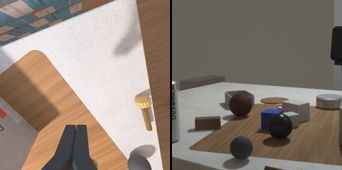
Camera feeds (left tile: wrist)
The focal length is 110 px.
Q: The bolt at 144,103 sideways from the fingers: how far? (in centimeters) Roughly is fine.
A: Right 10 cm
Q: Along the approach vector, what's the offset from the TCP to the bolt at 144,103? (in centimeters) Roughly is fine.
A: About 7 cm
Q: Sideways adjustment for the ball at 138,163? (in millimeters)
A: Right 106 mm
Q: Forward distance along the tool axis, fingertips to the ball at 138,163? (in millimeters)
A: About 73 mm
